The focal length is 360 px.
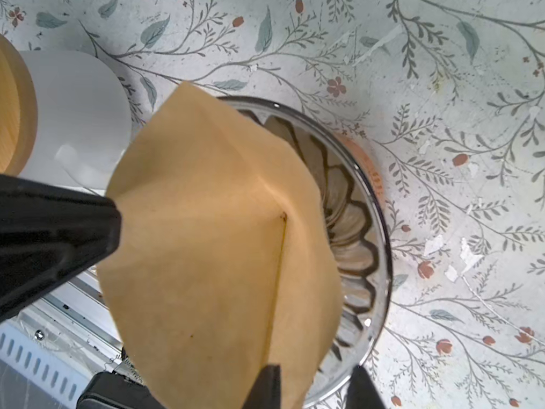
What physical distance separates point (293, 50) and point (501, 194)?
181mm

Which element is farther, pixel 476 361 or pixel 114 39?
pixel 114 39

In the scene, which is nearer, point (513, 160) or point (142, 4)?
point (513, 160)

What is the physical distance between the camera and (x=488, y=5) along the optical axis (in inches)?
8.67

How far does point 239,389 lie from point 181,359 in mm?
23

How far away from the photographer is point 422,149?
249 millimetres

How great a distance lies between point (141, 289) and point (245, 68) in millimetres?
197

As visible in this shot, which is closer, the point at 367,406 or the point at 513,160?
the point at 367,406

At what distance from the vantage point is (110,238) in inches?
4.37

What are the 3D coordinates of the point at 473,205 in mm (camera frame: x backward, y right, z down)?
(-244, 145, 0)

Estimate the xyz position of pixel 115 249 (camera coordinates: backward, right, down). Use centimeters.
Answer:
(-11.5, -4.6, 1.2)

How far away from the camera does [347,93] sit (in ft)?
0.850

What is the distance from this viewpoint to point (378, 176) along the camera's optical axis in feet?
0.859

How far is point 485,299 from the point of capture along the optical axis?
0.252 metres

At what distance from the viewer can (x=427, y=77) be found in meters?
0.240

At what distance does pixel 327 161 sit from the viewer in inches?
4.73

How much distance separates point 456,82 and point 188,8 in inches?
8.32
